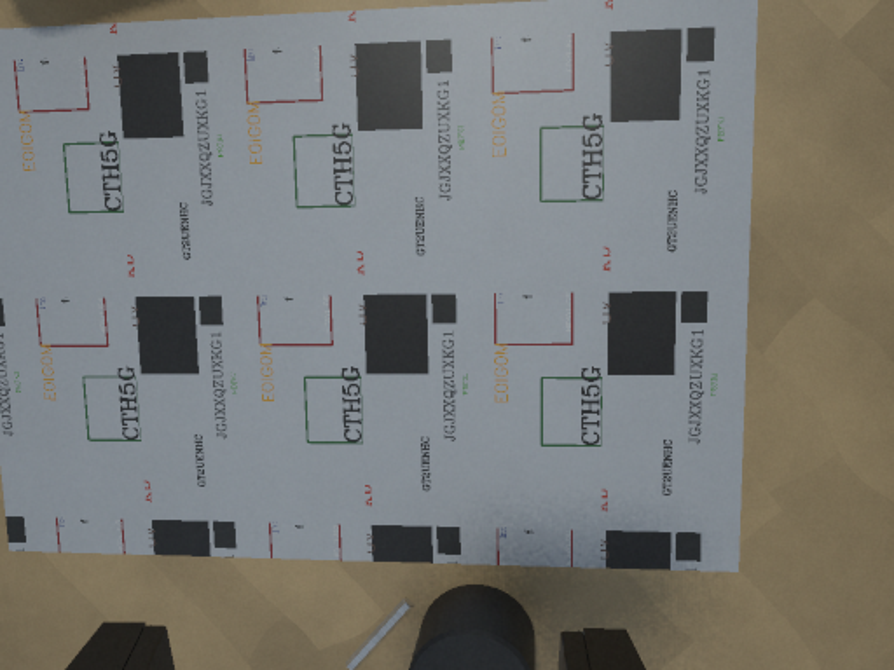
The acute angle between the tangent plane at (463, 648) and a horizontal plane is 0 deg.
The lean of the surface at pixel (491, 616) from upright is 0 deg.
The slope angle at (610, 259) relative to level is 0 deg.
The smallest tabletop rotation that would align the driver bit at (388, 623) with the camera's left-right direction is 50 deg.
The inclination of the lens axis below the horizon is 80 deg.
